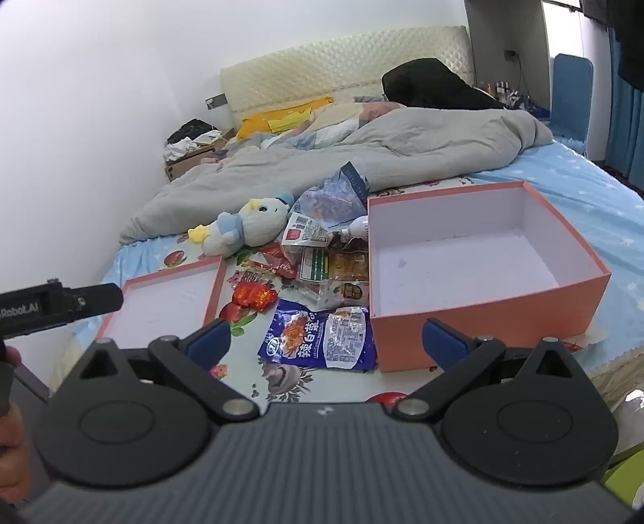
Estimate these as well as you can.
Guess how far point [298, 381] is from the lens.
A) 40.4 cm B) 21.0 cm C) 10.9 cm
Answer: A)
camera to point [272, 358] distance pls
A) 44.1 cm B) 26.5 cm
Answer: A)
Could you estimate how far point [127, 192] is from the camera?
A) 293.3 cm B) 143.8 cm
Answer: B)
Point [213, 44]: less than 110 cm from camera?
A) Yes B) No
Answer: B)
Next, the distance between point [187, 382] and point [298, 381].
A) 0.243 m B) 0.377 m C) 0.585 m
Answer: B)
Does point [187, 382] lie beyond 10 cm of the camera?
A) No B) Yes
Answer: A)
